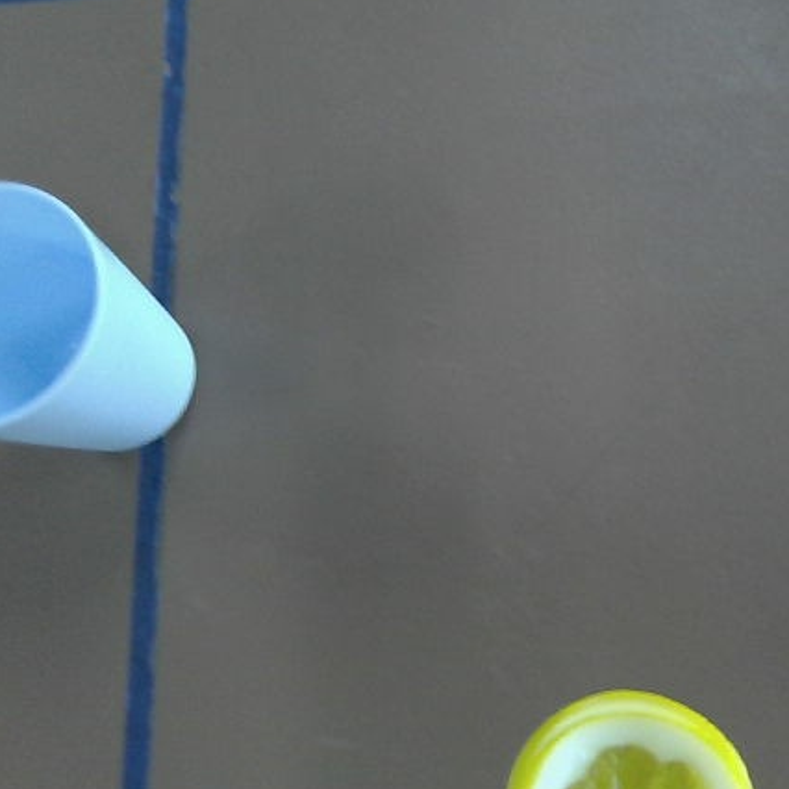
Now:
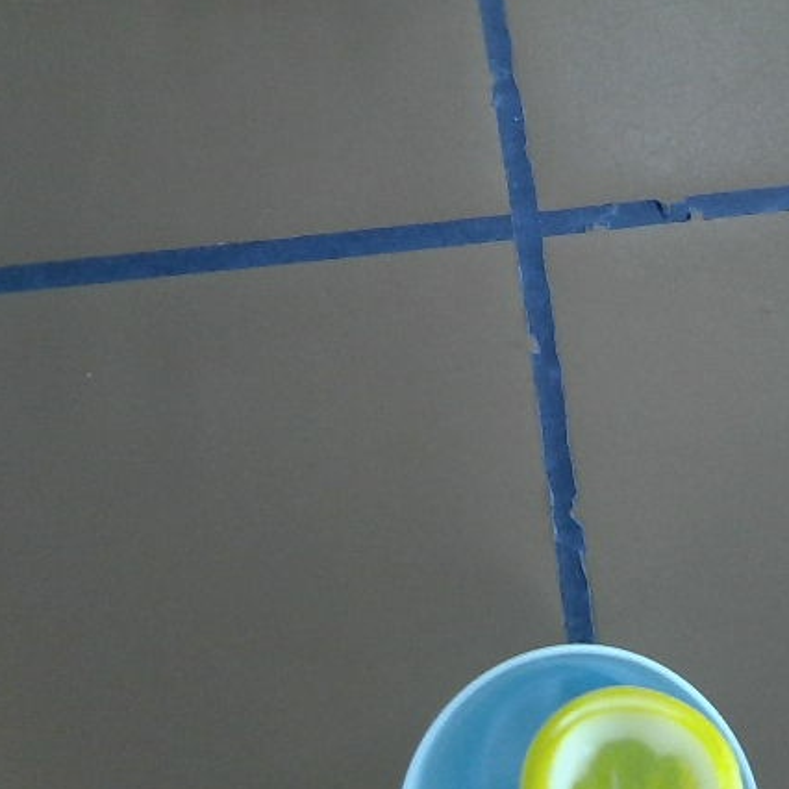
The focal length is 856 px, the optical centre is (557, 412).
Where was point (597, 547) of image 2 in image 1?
[184, 220]
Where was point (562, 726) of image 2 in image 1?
moved
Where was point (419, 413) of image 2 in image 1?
[67, 116]
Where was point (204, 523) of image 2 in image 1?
out of view
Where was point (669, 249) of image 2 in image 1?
out of view
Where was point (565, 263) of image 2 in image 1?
[201, 8]
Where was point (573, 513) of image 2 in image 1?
[170, 195]
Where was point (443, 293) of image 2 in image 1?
[102, 28]
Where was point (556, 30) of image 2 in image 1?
out of view
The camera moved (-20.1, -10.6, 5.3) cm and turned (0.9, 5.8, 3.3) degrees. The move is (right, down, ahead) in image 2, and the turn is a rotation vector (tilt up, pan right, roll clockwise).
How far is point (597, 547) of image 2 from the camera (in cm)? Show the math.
In image 1: (184, 220)
Lens distortion: small
Corrected for the turn = (184, 220) rotated by (-0.9, -5.8, -3.3) degrees = (66, 250)
Parallax in x = 66 - 597 = -531 px
Pixels from centre = 66 - 557 = -491 px
Depth = (focal length · move right - pixels from centre · move ahead) / parallax = (856 · (-20.1) - (-491) · 5.3) / (-531) = (-17205.6 - (-2602.3)) / (-531) = -14603.3 / (-531) = 27.5 cm
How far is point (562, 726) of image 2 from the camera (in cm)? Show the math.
In image 1: it moved, so can't triangulate
Estimated depth ≈ 15.4 cm
